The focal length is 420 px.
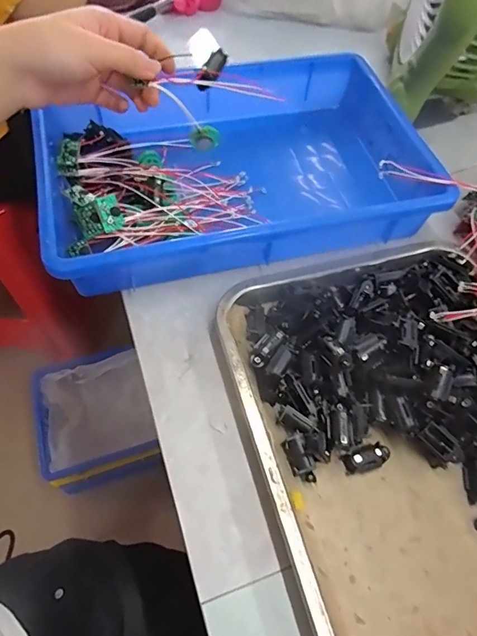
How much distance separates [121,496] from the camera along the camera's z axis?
1.108m

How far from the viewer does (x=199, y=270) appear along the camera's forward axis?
1.282 ft

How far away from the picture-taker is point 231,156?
0.489 metres

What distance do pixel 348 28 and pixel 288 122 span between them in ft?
0.876

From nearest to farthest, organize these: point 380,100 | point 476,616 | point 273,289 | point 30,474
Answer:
point 476,616 → point 273,289 → point 380,100 → point 30,474

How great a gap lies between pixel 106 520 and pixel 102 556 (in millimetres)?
716

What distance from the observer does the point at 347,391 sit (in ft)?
1.027

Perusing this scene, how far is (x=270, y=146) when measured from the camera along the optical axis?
50.8 cm

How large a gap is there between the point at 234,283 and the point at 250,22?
0.512 meters

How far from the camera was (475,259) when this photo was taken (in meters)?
0.381

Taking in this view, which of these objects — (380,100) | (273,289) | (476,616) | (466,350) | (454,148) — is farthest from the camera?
(454,148)

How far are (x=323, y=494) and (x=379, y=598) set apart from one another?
6.9 cm

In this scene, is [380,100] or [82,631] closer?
[82,631]

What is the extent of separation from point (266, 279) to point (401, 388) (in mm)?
146

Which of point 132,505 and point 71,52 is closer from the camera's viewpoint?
point 71,52

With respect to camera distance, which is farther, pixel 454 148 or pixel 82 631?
pixel 454 148

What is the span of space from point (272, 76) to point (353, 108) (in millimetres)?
104

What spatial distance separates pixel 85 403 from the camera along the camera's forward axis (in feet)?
3.067

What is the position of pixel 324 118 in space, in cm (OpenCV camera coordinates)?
(10.5, -24.3, 51.7)

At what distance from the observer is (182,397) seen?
33.9 cm

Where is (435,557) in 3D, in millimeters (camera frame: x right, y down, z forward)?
(132, 161, 284)

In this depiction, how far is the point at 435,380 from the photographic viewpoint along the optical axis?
1.006 feet

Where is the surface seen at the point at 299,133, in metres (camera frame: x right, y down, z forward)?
(0.074, -0.224, 0.516)
